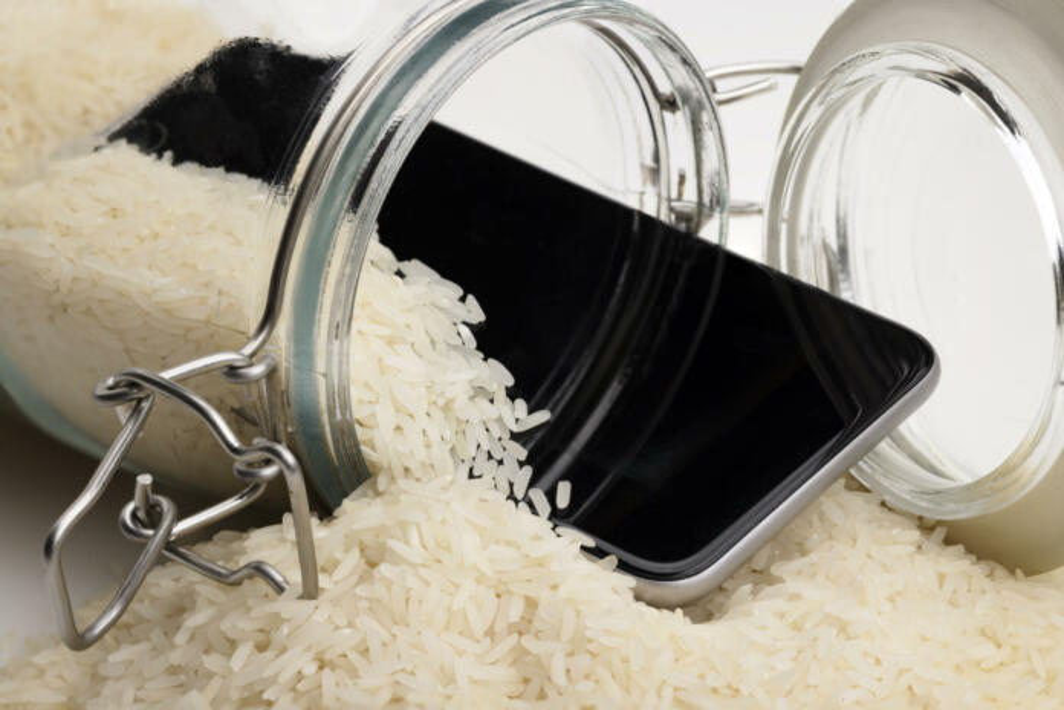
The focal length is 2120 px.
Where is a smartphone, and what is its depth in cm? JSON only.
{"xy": [606, 328], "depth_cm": 40.2}
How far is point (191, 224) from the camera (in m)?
0.328
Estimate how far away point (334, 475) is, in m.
0.339
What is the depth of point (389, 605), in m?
0.317
